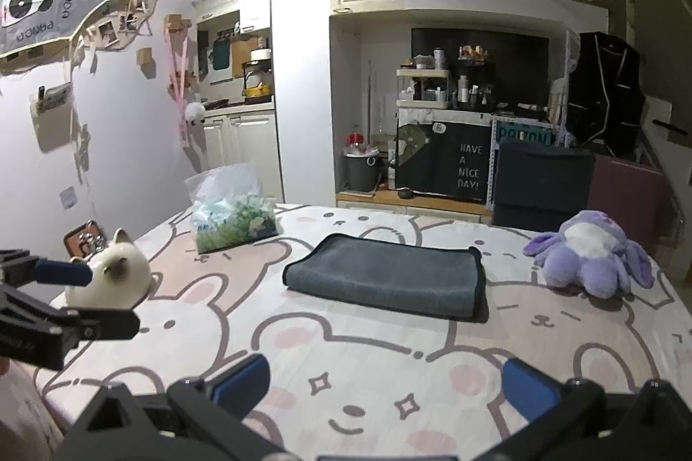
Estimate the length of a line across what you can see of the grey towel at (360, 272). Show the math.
Actual span ≈ 30.5 cm
Opposite edges: (288, 265), (484, 285)
Apparent span = √((484 - 288)² + (285 - 265)²) = 197 px
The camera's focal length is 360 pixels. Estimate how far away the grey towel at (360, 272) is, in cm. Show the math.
Depth = focal length · actual span / apparent span = 360 · 30.5 / 197 = 55.7 cm
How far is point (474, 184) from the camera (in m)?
2.20
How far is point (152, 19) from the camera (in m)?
0.80
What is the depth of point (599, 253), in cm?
52.0
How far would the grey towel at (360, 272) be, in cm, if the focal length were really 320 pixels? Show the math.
Depth = focal length · actual span / apparent span = 320 · 30.5 / 197 = 49.5 cm
